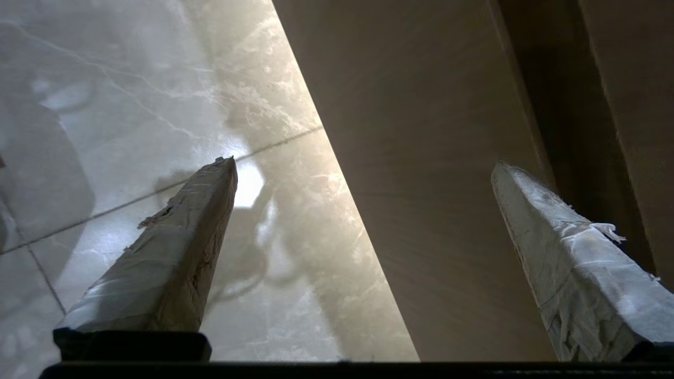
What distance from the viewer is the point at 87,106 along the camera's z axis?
0.449 m

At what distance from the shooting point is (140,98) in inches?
18.49

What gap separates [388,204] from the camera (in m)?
0.312

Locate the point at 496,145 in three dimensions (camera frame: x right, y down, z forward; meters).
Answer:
(0.074, -0.021, 0.160)

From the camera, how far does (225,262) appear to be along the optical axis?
0.503 metres

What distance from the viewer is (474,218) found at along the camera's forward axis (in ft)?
0.665

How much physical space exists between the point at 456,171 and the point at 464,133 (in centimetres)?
2.8

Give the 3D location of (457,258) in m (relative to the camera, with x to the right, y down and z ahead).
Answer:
(0.084, 0.048, 0.242)

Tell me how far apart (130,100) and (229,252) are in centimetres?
25.3

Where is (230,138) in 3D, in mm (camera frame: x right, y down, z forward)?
(-161, -78, 507)

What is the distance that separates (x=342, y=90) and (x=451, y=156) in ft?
0.499

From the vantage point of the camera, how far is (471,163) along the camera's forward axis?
0.599ft

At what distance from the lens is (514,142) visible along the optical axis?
0.150m

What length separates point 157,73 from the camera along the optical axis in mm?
477

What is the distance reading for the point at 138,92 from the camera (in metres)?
0.468

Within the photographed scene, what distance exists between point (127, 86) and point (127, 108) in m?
0.030
